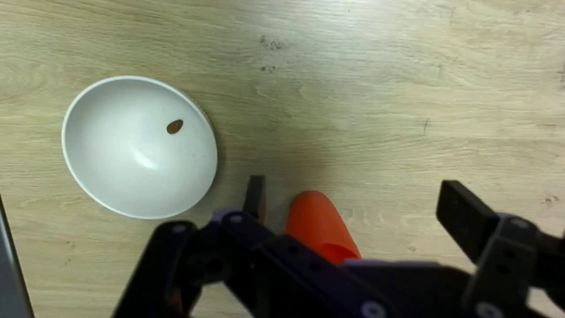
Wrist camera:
Q: Tell me how far into the scene the wood-grain countertop located at (353, 111) sits, measured from the camera.
A: Somewhere near 38.3 cm.
Q: What is the depth value of the brown almond located at (175, 126)?
A: 38.0 cm or so.
Q: I want to know how far the orange tumbler located at (320, 225) is from the camera.
A: Close to 31.0 cm.
Q: How much distance lies between the white bowl located at (115, 176) and pixel (258, 297), point to point?
A: I'd say 32.5 cm.
Q: The white bowl located at (115, 176) is how far from the camera?
A: The white bowl located at (115, 176) sits about 36.7 cm away.
Q: i need the depth for pixel (480, 154)
A: Approximately 40.3 cm.
Q: Is pixel (258, 297) nearer to the point the photo was taken from than pixel (28, 290)? Write 1 for yes and 0 for no.
A: 1
